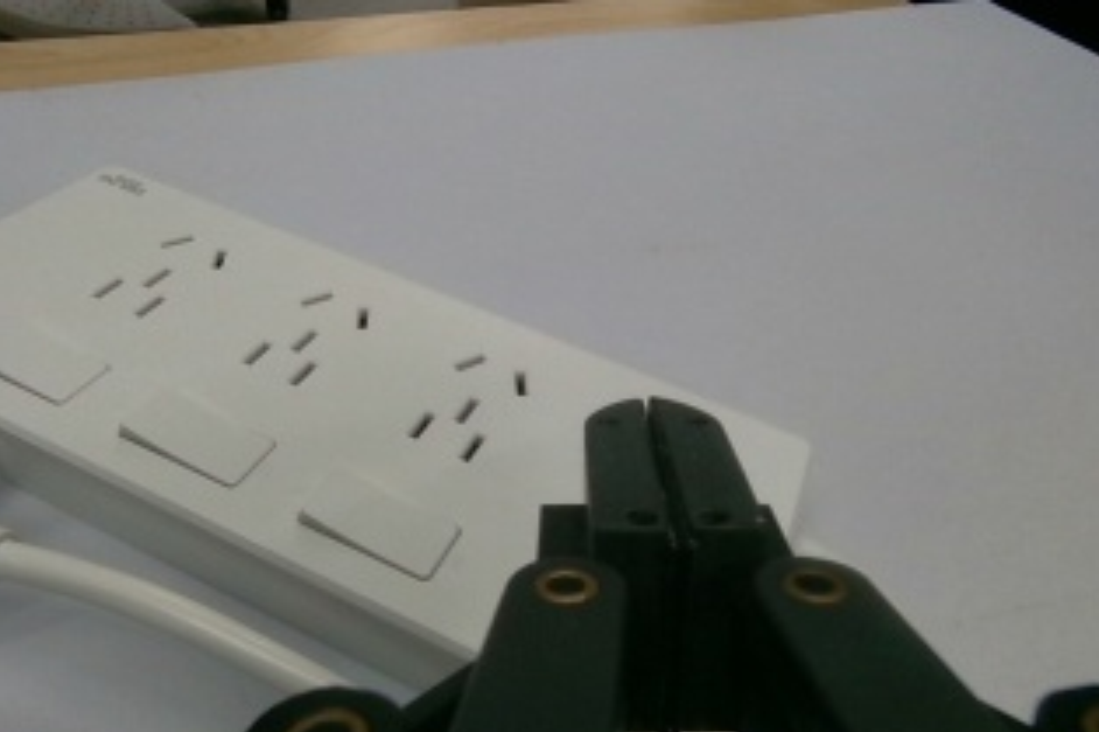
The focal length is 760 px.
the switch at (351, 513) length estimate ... 30 millimeters
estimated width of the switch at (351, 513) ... 12 millimeters
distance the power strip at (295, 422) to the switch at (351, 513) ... 28 millimeters
